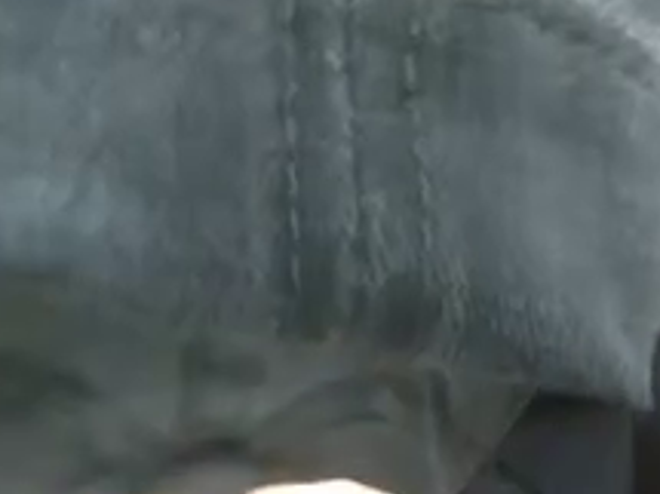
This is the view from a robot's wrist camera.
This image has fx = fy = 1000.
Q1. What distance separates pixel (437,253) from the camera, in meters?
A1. 0.098 m

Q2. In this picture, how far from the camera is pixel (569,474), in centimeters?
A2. 7.0 cm

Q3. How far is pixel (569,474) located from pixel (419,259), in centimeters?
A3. 3.3 cm

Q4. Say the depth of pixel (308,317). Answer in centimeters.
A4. 10.2 cm

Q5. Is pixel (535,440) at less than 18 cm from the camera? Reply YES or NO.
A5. YES

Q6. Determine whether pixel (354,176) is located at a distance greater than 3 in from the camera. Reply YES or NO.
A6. YES

